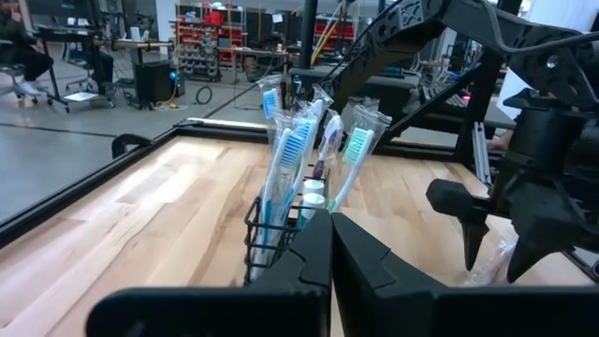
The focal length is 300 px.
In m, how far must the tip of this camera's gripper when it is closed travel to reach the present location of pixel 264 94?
0.276

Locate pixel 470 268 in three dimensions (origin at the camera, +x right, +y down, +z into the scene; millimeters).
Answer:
(217, 126, 389)

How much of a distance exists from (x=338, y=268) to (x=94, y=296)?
0.359 meters

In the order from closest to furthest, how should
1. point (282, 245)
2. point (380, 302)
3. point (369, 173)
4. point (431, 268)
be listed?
point (380, 302) < point (282, 245) < point (431, 268) < point (369, 173)

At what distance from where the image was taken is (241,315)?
3.5 cm

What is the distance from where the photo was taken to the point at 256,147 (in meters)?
0.791

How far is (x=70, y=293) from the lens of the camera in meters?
0.333

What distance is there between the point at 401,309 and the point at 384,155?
0.791m

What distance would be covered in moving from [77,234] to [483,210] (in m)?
0.535

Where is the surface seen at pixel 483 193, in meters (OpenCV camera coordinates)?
(0.386, 0.047, 0.641)

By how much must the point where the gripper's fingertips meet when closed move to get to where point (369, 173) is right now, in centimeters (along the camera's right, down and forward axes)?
(14.2, -1.3, 58.0)

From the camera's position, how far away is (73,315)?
0.310 m

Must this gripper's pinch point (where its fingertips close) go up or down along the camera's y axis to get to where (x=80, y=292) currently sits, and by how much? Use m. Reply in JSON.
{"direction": "down", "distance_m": 0.117}

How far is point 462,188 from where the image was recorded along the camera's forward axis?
14.90 inches

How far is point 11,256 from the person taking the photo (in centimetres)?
37.3

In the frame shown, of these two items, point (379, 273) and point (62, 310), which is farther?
point (62, 310)

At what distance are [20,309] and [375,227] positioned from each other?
0.452 metres

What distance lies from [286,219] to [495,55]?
26.31 inches

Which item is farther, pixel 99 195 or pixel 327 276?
pixel 99 195

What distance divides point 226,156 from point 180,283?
0.403 m

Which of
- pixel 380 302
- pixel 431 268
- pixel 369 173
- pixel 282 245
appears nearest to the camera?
pixel 380 302

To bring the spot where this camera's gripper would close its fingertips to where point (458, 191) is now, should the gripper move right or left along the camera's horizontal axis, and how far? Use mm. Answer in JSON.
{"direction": "right", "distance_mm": 182}

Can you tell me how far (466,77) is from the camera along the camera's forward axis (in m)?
0.722

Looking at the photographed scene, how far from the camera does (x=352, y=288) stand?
75 mm

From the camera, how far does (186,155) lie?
709 millimetres

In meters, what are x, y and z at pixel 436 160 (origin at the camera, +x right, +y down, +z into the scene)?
(0.355, -0.028, 0.799)

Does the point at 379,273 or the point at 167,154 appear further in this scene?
the point at 167,154
